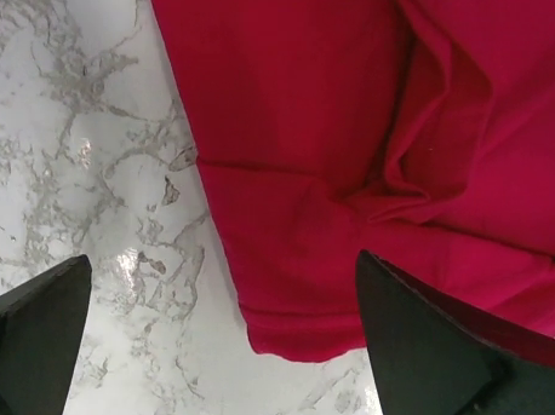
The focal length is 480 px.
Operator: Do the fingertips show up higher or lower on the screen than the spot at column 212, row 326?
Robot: Higher.
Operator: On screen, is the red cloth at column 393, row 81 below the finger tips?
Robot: No.
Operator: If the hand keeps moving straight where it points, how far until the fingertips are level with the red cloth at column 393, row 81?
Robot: About 6.3 centimeters.
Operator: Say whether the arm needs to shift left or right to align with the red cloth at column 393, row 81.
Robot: Right.
